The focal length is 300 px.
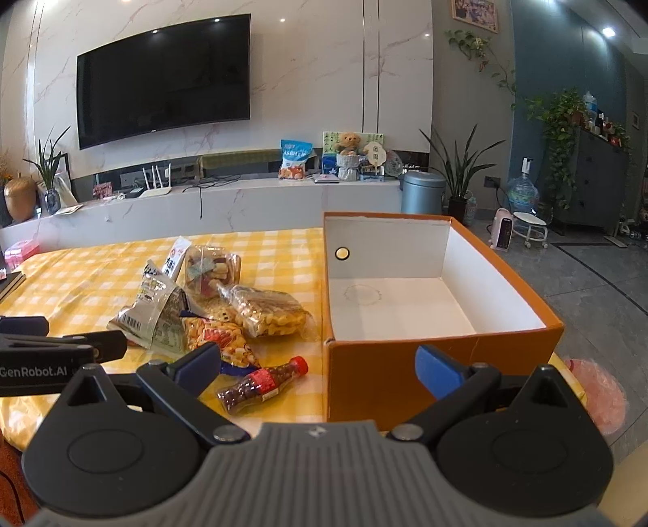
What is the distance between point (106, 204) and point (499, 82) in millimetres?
2911

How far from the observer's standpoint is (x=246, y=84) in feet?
4.868

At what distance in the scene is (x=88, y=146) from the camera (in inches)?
57.71

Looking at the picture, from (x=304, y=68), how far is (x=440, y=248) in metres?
1.653

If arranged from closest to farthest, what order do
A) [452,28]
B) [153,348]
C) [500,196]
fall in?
[153,348], [452,28], [500,196]

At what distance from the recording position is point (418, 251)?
489 mm

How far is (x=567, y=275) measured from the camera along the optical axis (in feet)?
4.567

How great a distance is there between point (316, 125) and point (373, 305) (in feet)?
5.339

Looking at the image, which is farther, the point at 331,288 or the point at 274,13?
the point at 274,13

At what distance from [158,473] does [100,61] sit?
2278 millimetres

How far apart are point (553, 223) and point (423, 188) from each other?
151.8 centimetres

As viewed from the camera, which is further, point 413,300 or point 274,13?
point 274,13

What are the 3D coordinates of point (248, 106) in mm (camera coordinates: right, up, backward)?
(-415, 972, -1550)

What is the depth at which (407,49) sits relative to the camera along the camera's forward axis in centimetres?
154.6

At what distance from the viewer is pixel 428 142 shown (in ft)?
6.130

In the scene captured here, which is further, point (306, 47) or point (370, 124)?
point (370, 124)

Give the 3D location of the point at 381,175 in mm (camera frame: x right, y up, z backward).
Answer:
(387, 608, -1813)

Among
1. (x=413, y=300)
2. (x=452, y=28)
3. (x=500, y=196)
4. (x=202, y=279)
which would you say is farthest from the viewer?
(x=500, y=196)

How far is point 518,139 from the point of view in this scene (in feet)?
6.159

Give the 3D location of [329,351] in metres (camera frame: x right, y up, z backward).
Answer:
(0.007, -0.054, -0.205)

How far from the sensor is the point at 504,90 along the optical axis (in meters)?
1.700

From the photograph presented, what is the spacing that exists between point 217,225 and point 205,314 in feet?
4.677

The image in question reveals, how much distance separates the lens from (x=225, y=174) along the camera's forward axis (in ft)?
5.997
